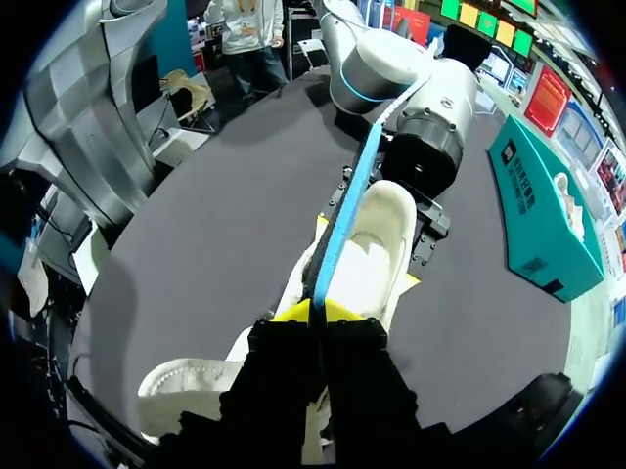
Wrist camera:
Measured from the camera, point (187, 231) is 25 cm away.
Measured from the camera, point (224, 102) is 212 cm away.
The estimated depth of point (309, 227) from the camera is 26 cm.
How much farther point (267, 148) is than point (203, 315) from the camera: 15 cm.
For point (248, 298) versus point (271, 226), closer to the camera is point (248, 298).
Going straight from point (248, 298) to point (271, 226) covers 10 cm.
The vector from point (187, 231) to point (267, 148) has a length of 20 cm.
